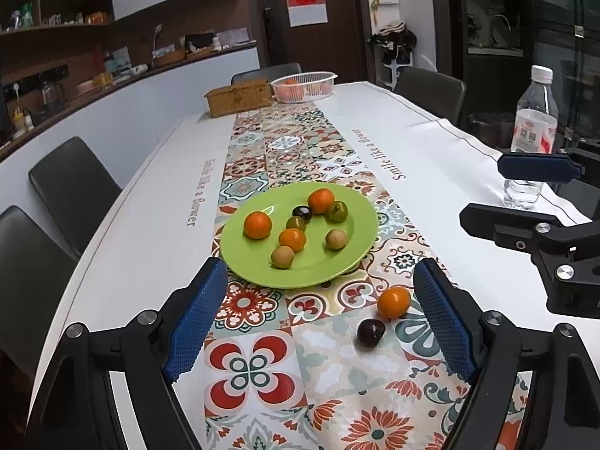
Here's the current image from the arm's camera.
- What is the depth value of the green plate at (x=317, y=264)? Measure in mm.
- Roughly 329 millimetres.
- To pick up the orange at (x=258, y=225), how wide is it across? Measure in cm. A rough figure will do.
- Roughly 4 centimetres.
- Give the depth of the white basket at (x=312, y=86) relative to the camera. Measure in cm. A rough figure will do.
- Roughly 99 centimetres.
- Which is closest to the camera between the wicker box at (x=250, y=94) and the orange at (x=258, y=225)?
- The orange.
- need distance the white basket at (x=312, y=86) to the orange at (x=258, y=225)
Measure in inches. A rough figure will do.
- Roughly 29 inches.
